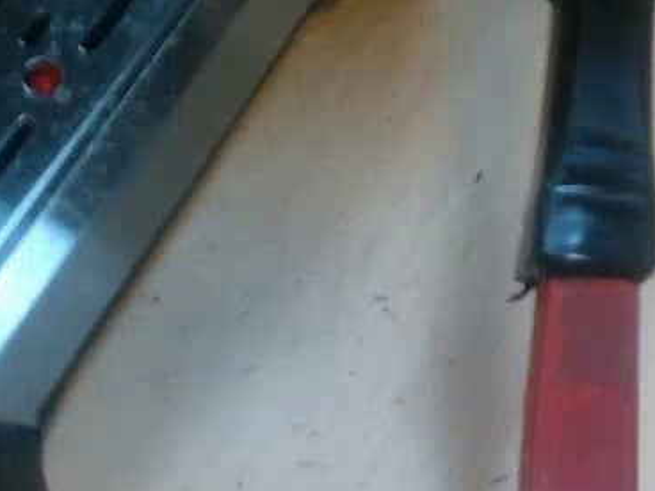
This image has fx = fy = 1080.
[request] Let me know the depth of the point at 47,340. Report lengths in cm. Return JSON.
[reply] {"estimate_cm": 29.9}
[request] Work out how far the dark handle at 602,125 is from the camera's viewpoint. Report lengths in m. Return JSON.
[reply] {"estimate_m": 0.207}
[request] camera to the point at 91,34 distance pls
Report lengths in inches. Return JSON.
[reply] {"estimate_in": 12.3}
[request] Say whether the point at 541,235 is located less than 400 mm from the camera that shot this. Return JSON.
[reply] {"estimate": true}
